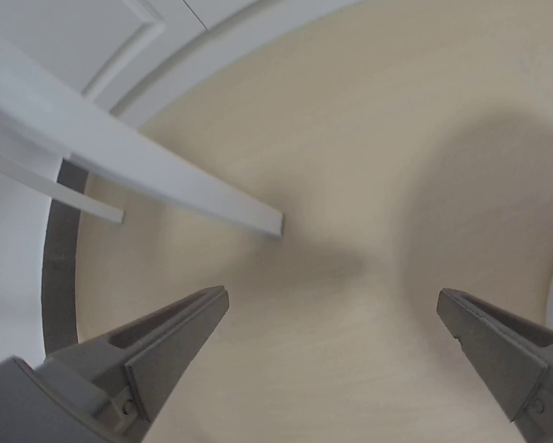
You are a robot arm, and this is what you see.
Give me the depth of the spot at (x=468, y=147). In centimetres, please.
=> 17.6
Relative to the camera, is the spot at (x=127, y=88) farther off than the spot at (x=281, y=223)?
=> yes
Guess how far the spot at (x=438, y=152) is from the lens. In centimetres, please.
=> 19.1
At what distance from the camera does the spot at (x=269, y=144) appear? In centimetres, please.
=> 30.0
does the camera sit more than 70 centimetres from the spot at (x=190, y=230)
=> no
